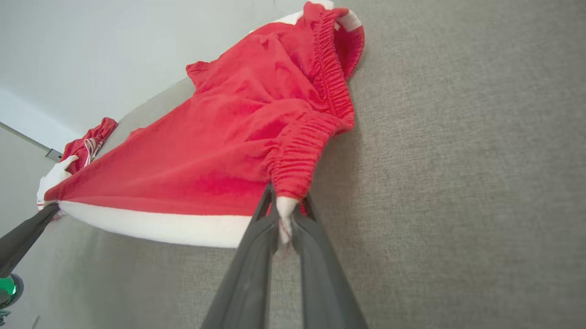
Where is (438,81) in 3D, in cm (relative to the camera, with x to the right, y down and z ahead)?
(9.4, -6.5, 14.5)

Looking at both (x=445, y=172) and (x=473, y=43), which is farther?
(x=473, y=43)

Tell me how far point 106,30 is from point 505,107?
897mm

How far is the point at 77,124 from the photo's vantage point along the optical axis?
0.978 metres

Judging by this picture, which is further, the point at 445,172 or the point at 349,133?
the point at 349,133

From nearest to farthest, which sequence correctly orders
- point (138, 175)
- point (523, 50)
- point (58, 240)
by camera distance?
point (523, 50)
point (138, 175)
point (58, 240)

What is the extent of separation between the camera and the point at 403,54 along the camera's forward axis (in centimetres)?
17.0

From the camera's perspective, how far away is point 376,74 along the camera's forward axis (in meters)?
0.173

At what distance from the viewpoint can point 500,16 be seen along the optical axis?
0.482ft

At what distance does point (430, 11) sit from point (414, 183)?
161 mm

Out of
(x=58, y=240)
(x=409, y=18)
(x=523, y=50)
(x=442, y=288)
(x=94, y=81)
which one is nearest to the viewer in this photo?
(x=442, y=288)

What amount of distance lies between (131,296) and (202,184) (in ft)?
0.438

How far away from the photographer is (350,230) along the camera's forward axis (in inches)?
5.15

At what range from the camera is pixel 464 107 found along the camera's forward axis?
0.424 ft

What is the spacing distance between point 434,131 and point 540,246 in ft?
0.241

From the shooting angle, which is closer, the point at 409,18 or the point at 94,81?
the point at 409,18

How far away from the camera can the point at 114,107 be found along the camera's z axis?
2.800ft

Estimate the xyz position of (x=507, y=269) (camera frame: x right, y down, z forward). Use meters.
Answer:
(0.090, 0.038, 0.092)

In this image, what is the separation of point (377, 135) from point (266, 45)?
17.4 cm

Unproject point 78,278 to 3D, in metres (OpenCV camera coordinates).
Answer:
(-0.274, 0.125, 0.274)

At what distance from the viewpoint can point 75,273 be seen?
0.283 metres

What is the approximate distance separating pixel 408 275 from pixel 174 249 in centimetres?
18.6

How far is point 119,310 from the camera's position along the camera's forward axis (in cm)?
20.7
